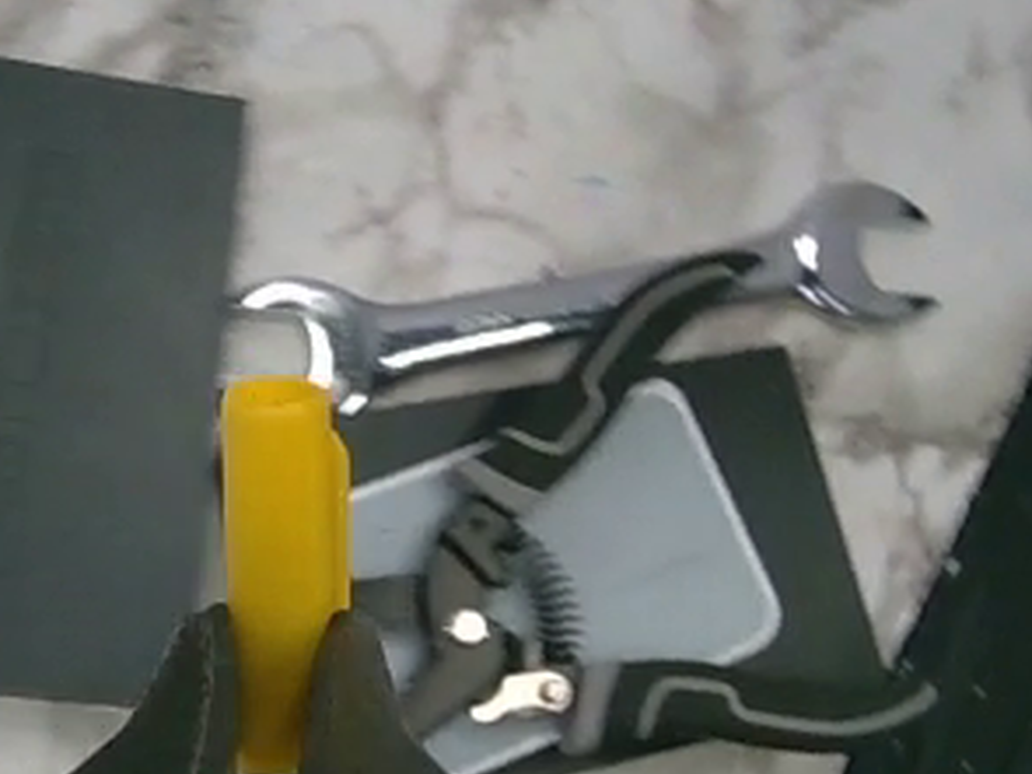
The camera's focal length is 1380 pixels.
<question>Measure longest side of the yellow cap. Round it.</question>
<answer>4cm.</answer>
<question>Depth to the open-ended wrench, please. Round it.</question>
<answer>37cm.</answer>
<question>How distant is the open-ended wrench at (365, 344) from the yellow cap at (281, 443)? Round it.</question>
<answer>23cm.</answer>
